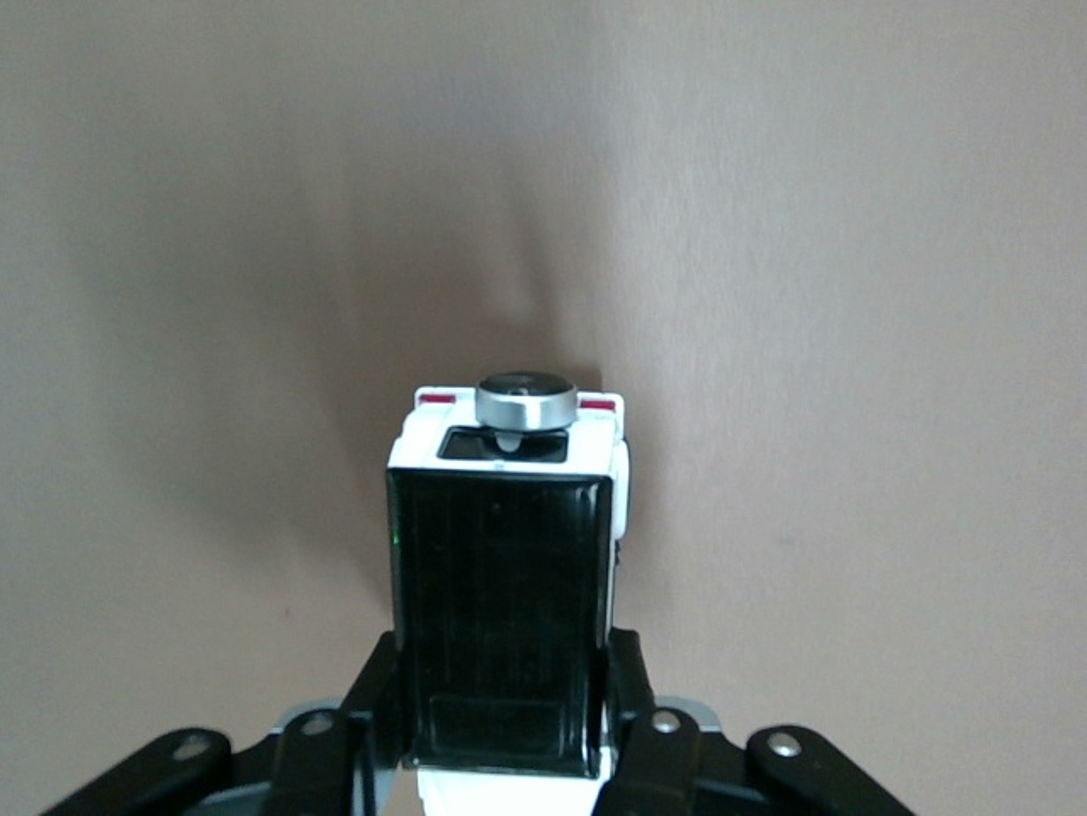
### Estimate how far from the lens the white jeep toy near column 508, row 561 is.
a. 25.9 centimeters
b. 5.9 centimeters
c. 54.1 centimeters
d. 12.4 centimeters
d. 12.4 centimeters

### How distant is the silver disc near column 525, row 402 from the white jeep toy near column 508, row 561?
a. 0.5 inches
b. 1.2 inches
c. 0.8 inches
b. 1.2 inches

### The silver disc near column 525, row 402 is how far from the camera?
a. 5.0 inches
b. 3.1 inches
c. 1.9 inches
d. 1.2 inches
a. 5.0 inches

